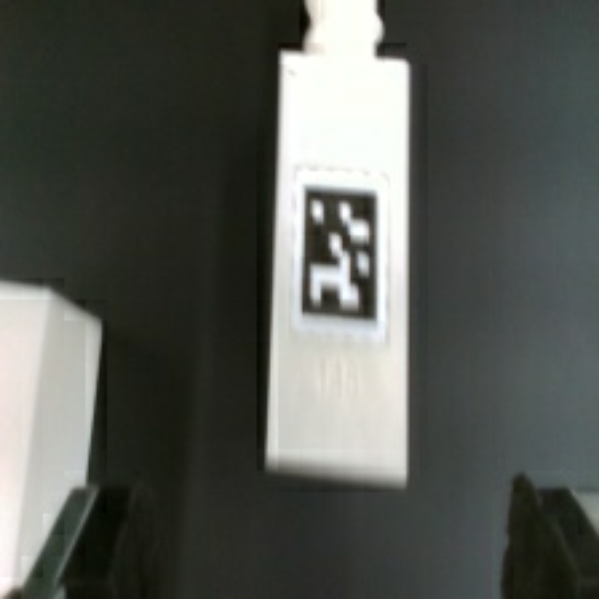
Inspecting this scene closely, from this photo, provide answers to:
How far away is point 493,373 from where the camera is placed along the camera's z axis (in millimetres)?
141

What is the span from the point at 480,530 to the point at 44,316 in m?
0.134

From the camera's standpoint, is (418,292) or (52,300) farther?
(418,292)

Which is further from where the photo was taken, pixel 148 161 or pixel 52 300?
pixel 148 161

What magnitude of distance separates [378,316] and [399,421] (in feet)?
0.051

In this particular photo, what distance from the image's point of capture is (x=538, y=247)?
0.145 m

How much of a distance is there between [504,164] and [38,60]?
0.171 metres

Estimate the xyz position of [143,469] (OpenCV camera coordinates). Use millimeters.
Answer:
(-53, 32, 139)

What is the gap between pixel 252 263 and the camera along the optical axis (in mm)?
147

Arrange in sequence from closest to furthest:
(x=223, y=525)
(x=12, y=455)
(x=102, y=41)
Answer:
(x=12, y=455)
(x=223, y=525)
(x=102, y=41)

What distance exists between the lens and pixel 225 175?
151mm

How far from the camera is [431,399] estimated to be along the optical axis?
14.0cm

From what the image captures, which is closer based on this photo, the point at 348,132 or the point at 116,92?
the point at 348,132

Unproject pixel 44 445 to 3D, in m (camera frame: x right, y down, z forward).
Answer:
(-0.072, 0.023, 0.117)

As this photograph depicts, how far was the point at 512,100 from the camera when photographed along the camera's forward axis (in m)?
0.152

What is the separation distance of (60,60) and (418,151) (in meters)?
0.133

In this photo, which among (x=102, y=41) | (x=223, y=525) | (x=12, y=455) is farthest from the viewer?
(x=102, y=41)

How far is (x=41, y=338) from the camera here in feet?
0.376

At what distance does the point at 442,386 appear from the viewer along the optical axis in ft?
0.461

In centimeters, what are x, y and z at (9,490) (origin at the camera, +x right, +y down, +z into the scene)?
(-7.6, 2.9, 10.9)

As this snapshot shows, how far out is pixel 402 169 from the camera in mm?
113

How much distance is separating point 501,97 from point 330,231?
8.1 centimetres

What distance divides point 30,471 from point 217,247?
66mm
